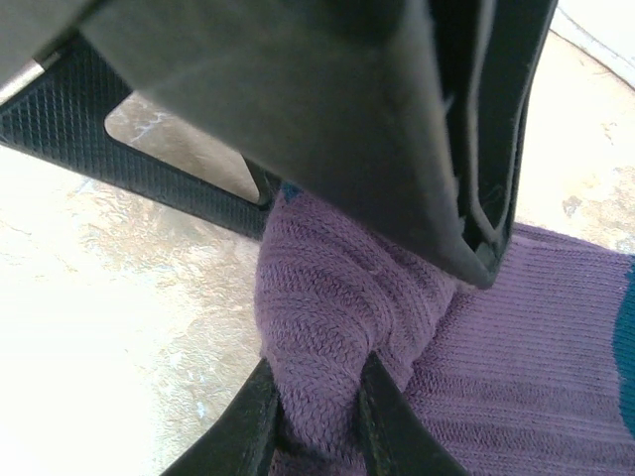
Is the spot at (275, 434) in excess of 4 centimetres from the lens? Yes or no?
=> yes
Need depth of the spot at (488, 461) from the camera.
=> 10.5 centimetres
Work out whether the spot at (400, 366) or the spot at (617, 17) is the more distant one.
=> the spot at (617, 17)
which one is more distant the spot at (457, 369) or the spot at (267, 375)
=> the spot at (457, 369)
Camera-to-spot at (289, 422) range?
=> 6.9 centimetres
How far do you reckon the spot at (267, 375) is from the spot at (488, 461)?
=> 7.2 centimetres
